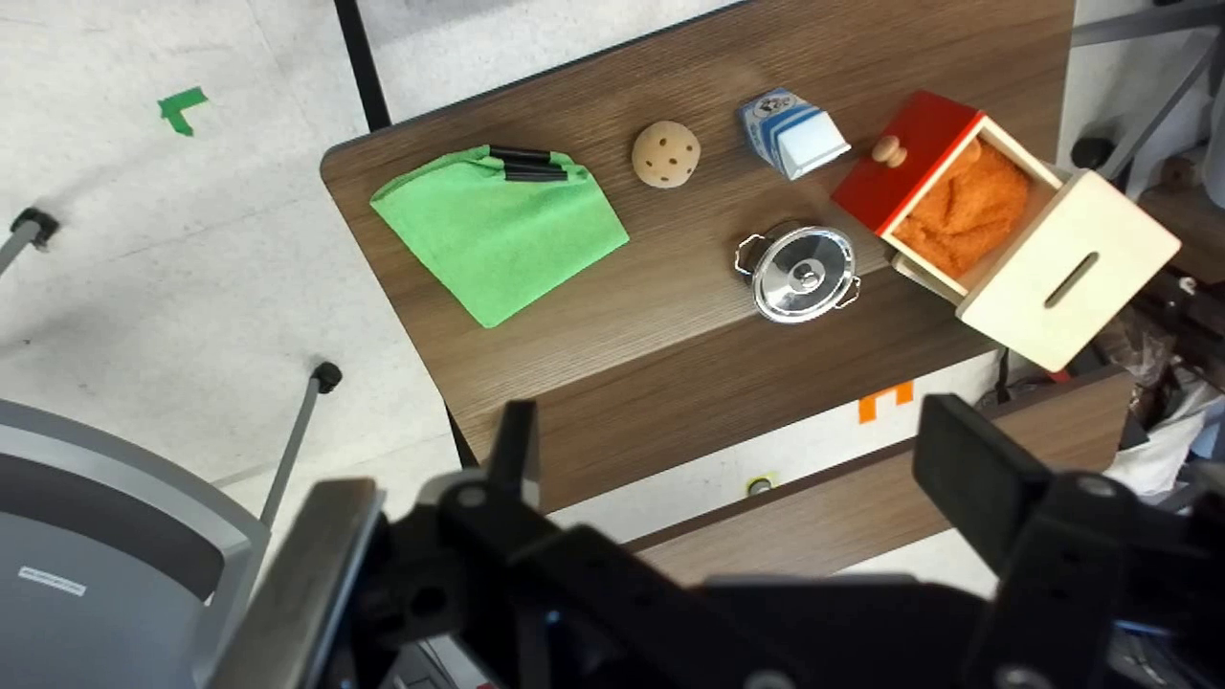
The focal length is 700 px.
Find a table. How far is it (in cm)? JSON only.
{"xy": [679, 258], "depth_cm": 62.9}
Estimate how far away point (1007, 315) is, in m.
0.598
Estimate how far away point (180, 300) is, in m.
1.277
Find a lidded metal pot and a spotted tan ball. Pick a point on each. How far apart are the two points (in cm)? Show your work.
Lidded metal pot: at (803, 276), depth ≈ 62.5 cm
Spotted tan ball: at (666, 154), depth ≈ 50.9 cm
Difference in the image plane ≈ 15.1 cm
Depth difference = 62.5 - 50.9 = 11.6 cm
Total distance = √(difference in the image plane² + depth difference²) = √(15.1² + 11.6²) = 19.0 cm
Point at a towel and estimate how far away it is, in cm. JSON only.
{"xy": [498, 230], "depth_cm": 57.4}
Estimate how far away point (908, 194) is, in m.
0.528
